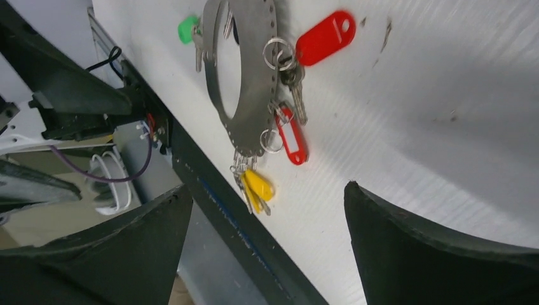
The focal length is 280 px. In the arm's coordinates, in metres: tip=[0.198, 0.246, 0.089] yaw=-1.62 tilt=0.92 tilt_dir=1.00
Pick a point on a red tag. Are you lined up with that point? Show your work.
Red tag: at (330, 36)
Where the gripper would land if it went straight down: (346, 148)
Offset right in the image ≈ -0.019 m
Offset up in the image ≈ 0.072 m
Image right, in the arm's axes = (cos(yaw), sin(yaw)) = (cos(-1.62), sin(-1.62)) = (-0.049, -0.999)
Image up, in the arm's axes = (-sin(yaw), cos(yaw)) = (0.999, -0.049)
Move = offset right · image right + offset up · image up = -0.019 · (-0.049, -0.999) + 0.072 · (0.999, -0.049) = (0.073, 0.015) m
Target = tip + move = (0.198, 0.246) + (0.073, 0.015) = (0.271, 0.261) m
Length of the move = √(0.073² + 0.015²) = 0.075 m
Lined up (within 0.02 m)? 0.075 ≥ 0.02, so no
